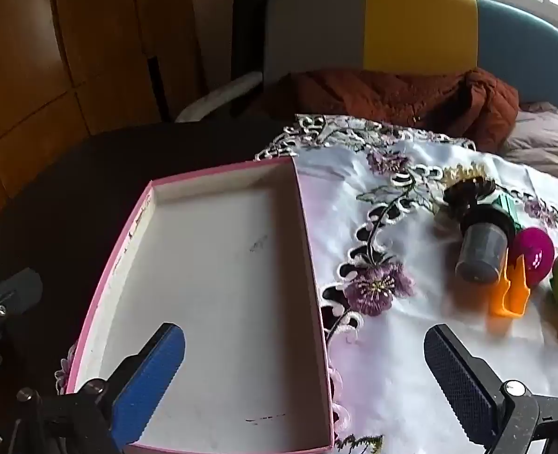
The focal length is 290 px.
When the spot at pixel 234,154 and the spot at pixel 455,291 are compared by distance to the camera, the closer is the spot at pixel 455,291.
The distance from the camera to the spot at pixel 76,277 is 279 mm.
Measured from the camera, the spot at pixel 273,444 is 138 mm away.
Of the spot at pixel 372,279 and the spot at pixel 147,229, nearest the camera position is the spot at pixel 372,279.
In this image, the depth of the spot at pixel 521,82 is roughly 585 mm.
